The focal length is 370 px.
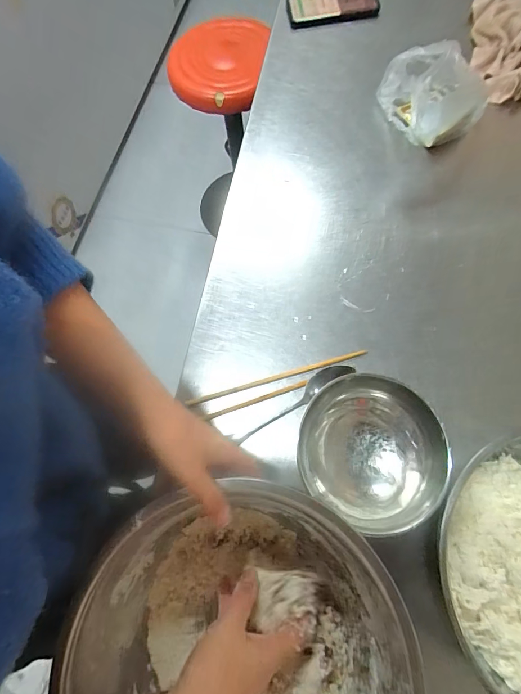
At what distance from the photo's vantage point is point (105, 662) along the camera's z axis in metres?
0.317

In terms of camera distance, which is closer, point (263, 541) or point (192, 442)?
point (192, 442)

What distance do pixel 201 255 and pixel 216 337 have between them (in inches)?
42.54

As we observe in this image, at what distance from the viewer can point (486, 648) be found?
0.330 m

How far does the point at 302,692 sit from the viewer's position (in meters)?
0.311

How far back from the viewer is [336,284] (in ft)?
1.644

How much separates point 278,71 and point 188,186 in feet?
3.046

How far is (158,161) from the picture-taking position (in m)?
1.516

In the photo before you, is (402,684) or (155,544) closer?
(402,684)

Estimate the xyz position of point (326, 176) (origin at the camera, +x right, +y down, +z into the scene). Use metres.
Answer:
(0.101, -0.262, 0.561)

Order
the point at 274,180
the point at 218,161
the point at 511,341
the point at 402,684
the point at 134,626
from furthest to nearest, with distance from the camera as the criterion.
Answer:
1. the point at 218,161
2. the point at 274,180
3. the point at 511,341
4. the point at 134,626
5. the point at 402,684

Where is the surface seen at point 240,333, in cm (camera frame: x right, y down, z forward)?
(-2.6, -1.7, 48.3)

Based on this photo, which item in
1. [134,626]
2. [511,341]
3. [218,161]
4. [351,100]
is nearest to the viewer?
[134,626]

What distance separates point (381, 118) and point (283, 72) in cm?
20.1

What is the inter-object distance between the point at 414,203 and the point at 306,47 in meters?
0.375

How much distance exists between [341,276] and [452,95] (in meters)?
0.275

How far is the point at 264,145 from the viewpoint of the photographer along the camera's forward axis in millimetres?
581

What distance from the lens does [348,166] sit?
0.564 metres

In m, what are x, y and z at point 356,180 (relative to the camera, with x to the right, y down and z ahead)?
(0.147, -0.254, 0.557)

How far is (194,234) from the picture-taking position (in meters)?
1.471

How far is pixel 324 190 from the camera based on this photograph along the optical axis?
55.2 centimetres

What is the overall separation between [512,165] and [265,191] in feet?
1.274

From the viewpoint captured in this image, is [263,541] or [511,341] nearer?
[263,541]
